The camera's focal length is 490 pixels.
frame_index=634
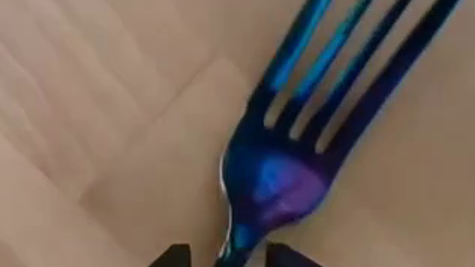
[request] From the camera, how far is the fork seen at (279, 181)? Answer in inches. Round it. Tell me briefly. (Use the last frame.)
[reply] That's 4 inches.
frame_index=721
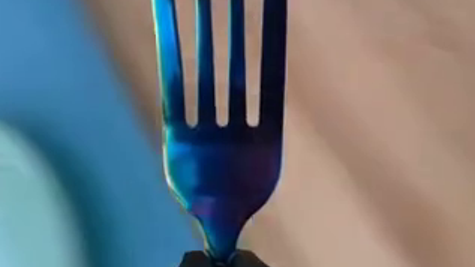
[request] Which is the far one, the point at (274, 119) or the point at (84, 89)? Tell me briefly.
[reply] The point at (84, 89) lies farther out.
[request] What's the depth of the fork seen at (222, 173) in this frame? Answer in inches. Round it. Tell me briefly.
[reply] It's 4 inches away.
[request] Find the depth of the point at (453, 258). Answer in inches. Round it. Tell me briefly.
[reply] Somewhere near 8 inches.
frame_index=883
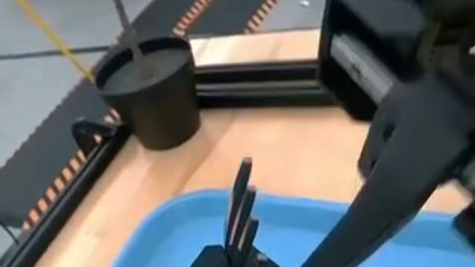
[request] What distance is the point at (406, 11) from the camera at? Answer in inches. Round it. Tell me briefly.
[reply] Looks like 7 inches.
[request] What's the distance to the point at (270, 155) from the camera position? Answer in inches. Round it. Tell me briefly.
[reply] It's 21 inches away.
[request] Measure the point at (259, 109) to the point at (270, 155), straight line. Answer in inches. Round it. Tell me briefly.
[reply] About 3 inches.
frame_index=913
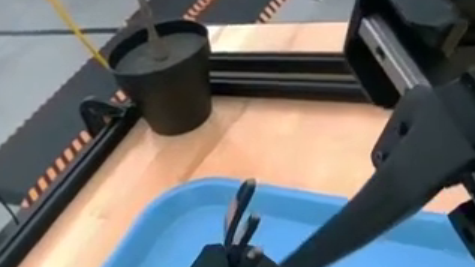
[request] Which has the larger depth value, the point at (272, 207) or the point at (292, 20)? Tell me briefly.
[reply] The point at (292, 20), it's more distant.
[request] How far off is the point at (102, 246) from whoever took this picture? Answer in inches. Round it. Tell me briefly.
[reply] The depth is 18 inches.
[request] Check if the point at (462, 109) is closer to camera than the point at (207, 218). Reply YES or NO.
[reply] YES.
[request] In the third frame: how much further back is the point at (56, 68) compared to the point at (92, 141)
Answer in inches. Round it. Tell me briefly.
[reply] I'd say 97 inches.
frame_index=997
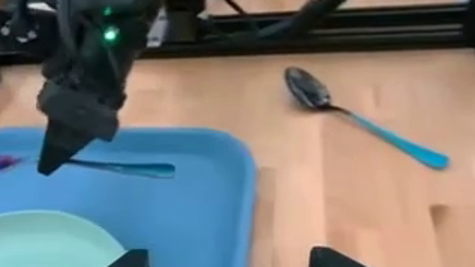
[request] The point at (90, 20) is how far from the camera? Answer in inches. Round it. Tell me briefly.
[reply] It's roughly 12 inches from the lens.
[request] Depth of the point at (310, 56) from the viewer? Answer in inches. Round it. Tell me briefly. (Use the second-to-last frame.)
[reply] Looks like 24 inches.
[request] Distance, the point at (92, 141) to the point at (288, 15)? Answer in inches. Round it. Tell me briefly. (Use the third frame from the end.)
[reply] Roughly 85 inches in a straight line.
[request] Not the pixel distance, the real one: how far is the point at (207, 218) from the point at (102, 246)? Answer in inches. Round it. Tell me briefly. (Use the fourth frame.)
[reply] Looks like 4 inches.
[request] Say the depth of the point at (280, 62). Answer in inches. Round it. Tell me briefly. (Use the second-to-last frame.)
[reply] Approximately 24 inches.
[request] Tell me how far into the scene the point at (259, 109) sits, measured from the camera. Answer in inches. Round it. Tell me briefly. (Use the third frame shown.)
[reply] Around 23 inches.
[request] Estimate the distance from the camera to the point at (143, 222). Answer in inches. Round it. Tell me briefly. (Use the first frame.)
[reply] 4 inches, roughly.
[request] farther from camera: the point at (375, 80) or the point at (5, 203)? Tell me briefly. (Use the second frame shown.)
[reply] Farther: the point at (5, 203)
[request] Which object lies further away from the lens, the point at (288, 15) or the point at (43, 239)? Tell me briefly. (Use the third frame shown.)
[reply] My answer is the point at (288, 15).
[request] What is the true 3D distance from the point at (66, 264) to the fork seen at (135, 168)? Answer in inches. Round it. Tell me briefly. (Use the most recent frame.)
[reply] The distance is about 5 inches.
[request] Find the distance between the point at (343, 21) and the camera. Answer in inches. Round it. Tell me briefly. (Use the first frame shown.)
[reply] Approximately 4 inches.
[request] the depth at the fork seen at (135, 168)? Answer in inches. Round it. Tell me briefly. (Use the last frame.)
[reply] I'd say 20 inches.
